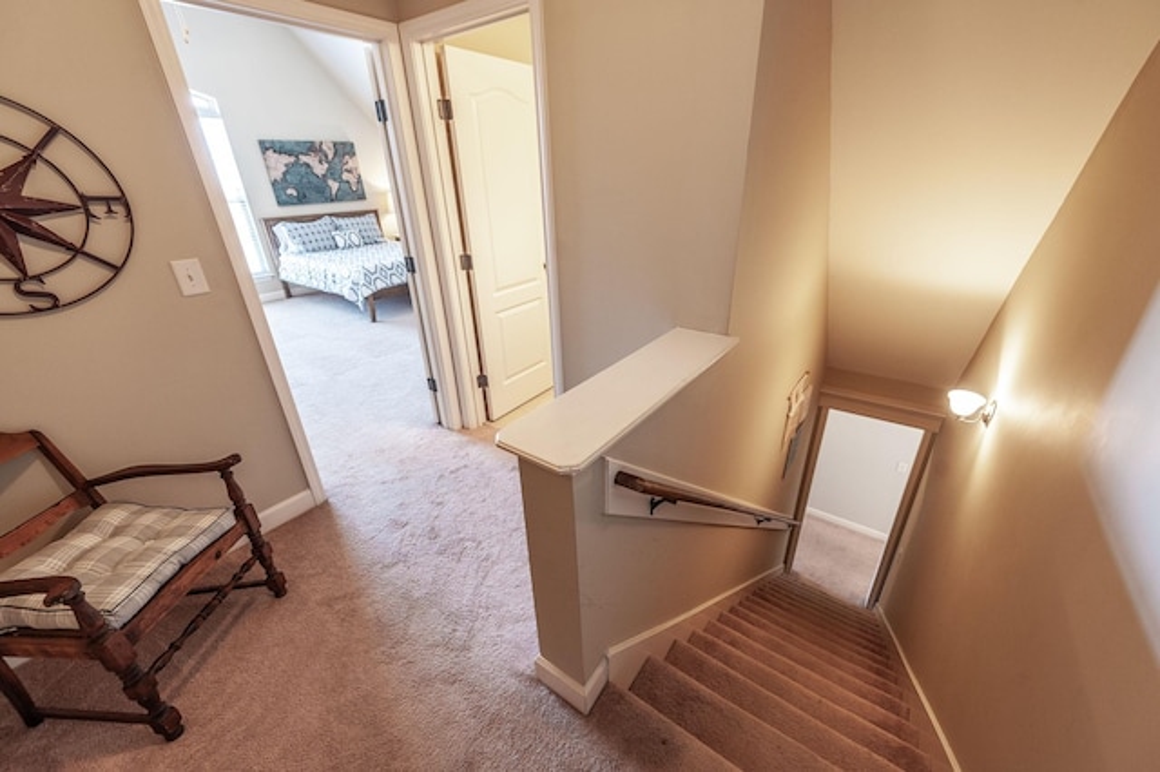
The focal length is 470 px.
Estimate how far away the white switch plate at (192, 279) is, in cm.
168.4
